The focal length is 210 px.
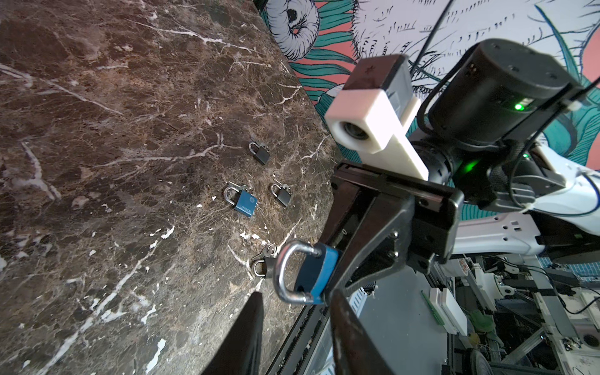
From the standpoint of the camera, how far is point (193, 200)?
1.116 feet

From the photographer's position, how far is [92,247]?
0.246m

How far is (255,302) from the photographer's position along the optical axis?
0.084 meters

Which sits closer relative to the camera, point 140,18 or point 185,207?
point 185,207

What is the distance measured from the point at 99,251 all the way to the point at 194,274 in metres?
0.113

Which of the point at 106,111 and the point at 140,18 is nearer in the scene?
the point at 106,111

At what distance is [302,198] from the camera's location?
507mm

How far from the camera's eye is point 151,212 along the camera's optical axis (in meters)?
0.297

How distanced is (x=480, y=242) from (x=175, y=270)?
49.9 cm

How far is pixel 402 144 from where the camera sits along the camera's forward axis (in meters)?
0.131

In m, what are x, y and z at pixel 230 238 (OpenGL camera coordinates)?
(-0.107, -0.092, -0.358)

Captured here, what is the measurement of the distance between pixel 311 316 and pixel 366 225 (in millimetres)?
339

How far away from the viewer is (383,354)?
1.626 ft

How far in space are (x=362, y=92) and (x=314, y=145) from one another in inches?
19.81

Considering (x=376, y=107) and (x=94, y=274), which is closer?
(x=376, y=107)

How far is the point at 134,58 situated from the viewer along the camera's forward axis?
14.10 inches

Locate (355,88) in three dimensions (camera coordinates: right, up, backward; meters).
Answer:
(0.036, 0.050, -0.122)

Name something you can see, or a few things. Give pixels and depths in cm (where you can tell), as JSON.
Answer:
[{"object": "shackle", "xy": [285, 276]}, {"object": "small key", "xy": [269, 251], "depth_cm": 39.5}]
